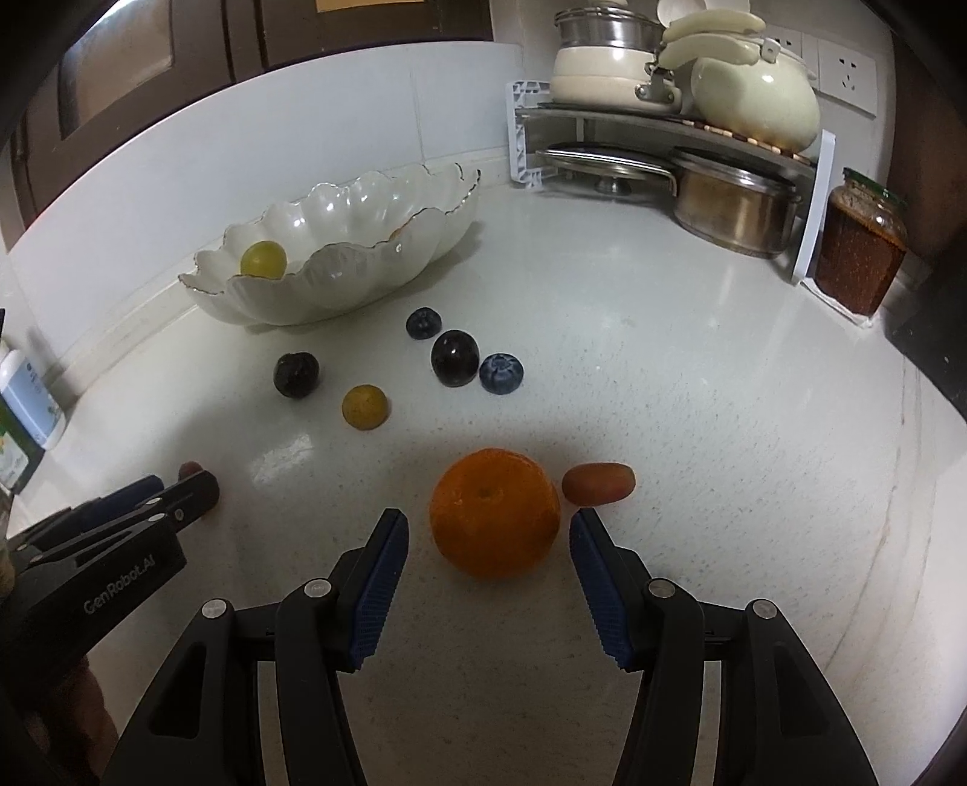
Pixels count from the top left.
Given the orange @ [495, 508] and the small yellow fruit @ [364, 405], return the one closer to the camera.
the orange

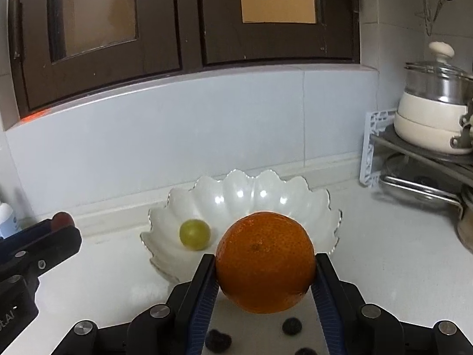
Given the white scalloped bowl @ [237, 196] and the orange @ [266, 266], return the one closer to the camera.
the orange

